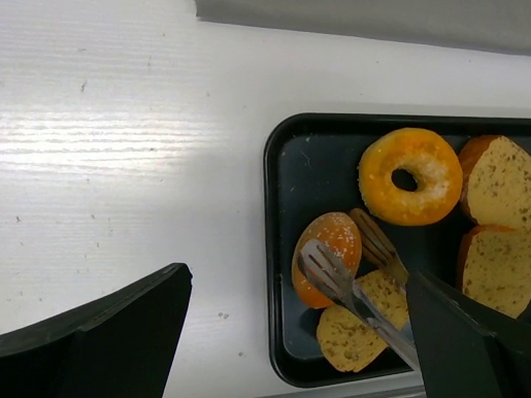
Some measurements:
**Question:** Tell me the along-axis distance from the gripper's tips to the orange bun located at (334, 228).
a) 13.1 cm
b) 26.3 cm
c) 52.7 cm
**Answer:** a)

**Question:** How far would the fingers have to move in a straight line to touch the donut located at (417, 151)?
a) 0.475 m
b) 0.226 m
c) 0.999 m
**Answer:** b)

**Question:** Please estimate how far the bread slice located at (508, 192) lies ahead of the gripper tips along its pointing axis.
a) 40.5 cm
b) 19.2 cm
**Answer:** b)

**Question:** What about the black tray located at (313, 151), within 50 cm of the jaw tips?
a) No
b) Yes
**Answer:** b)

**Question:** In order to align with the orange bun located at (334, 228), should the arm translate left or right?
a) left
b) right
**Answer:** b)

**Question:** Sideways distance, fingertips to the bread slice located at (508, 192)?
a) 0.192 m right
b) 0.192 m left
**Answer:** a)

